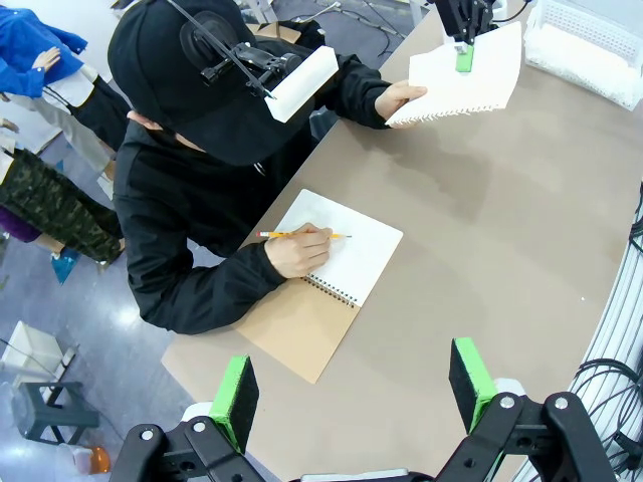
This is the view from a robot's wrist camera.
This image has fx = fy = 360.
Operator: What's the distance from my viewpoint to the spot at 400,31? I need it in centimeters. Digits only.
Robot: 199.7
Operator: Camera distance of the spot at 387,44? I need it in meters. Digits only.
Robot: 1.966
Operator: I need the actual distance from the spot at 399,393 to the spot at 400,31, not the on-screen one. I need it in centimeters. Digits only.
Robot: 221.7
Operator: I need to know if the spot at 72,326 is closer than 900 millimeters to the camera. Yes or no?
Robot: no
